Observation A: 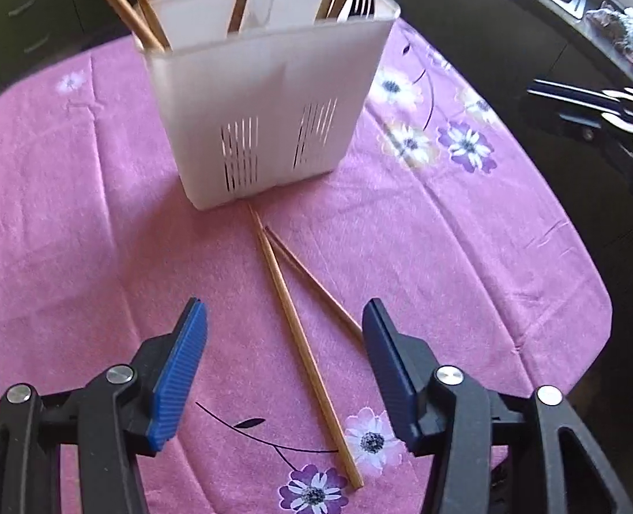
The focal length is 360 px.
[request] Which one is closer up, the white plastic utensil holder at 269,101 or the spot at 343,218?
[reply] white plastic utensil holder at 269,101
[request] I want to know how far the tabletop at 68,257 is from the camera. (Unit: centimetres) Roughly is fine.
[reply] 24
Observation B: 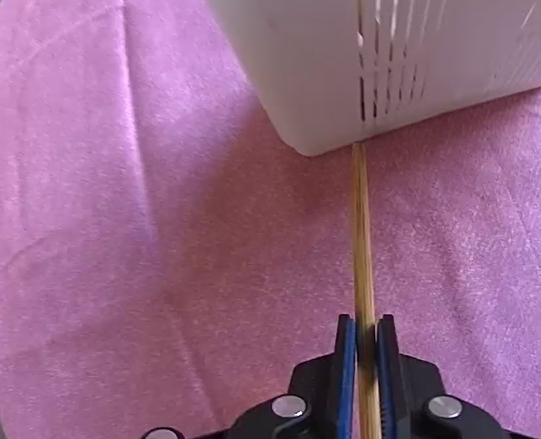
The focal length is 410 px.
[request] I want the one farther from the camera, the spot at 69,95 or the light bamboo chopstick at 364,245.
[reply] spot at 69,95
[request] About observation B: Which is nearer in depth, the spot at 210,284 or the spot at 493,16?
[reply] spot at 493,16
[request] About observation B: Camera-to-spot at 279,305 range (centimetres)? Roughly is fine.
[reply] 16
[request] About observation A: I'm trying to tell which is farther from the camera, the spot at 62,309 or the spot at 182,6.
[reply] spot at 62,309
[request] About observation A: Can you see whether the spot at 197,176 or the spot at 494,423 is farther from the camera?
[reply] spot at 197,176
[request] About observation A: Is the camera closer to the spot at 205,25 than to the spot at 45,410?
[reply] no
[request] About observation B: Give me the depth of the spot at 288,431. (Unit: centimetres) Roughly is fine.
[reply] 7
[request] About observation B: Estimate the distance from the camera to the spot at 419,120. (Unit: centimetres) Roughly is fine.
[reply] 16
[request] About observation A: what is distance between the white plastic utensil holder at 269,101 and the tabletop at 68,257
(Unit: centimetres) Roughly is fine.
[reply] 20
